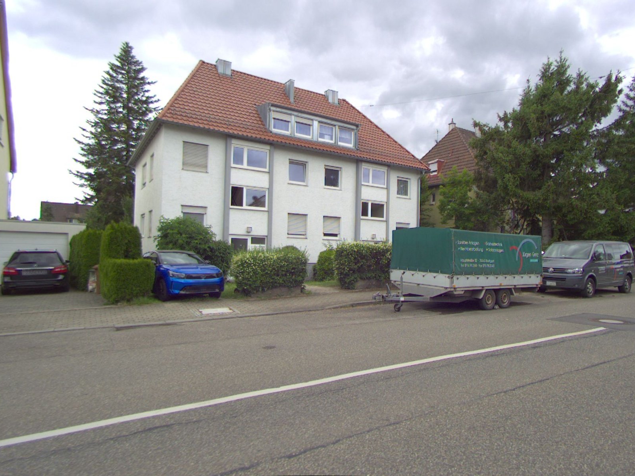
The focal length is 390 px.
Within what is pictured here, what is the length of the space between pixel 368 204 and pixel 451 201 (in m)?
8.09

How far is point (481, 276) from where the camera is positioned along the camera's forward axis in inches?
408

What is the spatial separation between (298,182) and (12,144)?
1566 cm

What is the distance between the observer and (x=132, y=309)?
30.6 ft

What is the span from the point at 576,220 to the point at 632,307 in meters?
15.6

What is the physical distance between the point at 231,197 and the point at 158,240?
281 inches

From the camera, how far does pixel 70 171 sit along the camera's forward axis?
38.0 metres

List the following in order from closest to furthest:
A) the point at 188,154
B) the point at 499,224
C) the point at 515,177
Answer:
1. the point at 188,154
2. the point at 515,177
3. the point at 499,224

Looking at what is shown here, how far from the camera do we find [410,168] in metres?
25.3

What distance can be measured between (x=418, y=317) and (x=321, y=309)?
2515 millimetres

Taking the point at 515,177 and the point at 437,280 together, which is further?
the point at 515,177

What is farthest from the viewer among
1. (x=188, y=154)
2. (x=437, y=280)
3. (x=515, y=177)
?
(x=515, y=177)

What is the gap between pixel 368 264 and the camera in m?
14.4

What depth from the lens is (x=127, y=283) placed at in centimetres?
990

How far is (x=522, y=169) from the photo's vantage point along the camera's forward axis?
24.0 meters

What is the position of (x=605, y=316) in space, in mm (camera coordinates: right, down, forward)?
(6728, 1767, 9143)

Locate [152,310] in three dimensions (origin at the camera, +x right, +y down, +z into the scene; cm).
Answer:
(-396, 167, 935)

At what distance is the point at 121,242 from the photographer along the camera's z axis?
10.8m

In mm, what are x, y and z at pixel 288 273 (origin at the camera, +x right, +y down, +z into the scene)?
(-895, 1058, 12021)

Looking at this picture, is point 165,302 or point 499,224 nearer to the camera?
point 165,302

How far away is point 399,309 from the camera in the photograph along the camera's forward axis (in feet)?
33.5

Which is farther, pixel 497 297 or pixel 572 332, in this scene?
pixel 497 297

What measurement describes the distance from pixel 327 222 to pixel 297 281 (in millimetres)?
10045
